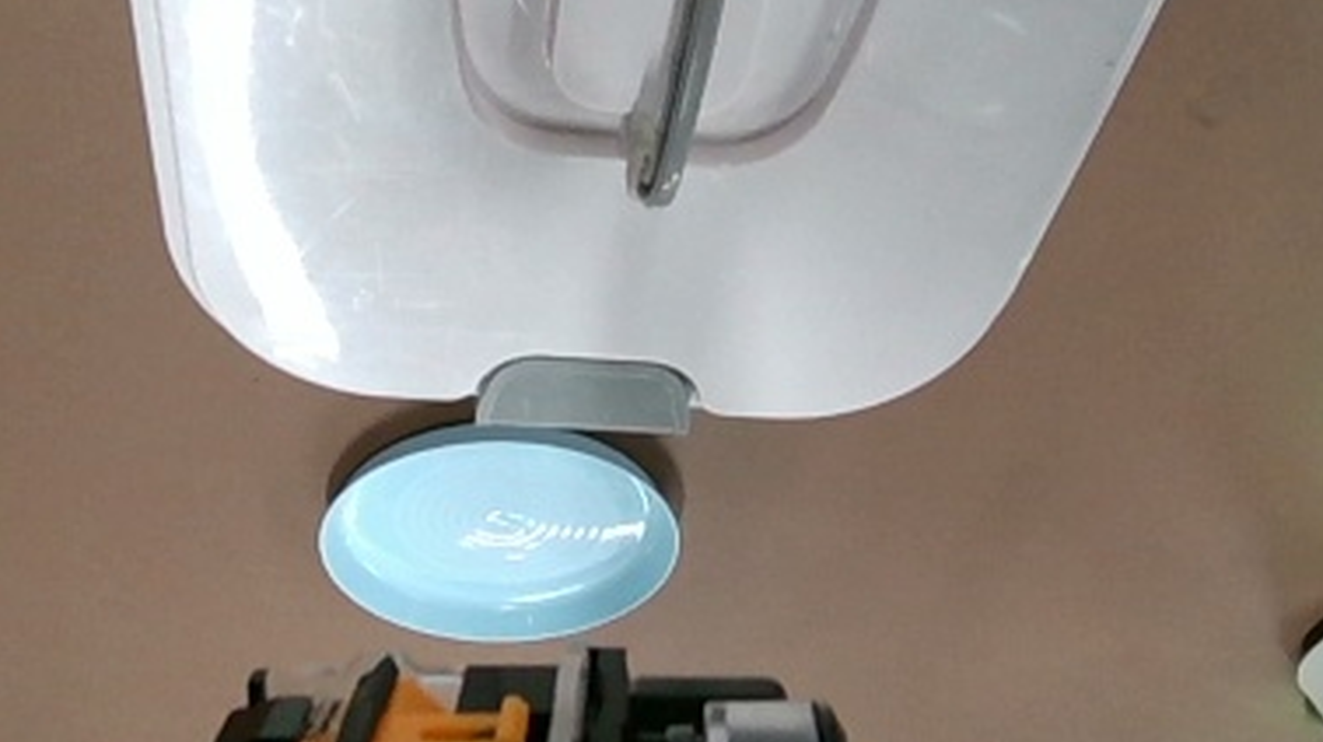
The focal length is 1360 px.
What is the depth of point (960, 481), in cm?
70.5
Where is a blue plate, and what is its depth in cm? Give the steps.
Position in the image: (484, 533)
Endpoints: (323, 533), (677, 533)
Apparent span = 677 − 323 = 354 px
Physical span ≈ 17.9 cm
Depth = focal length × physical span / apparent span = 1360 × 17.9 / 354 = 68.8 cm
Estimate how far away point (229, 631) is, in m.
0.778
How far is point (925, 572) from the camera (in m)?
0.769
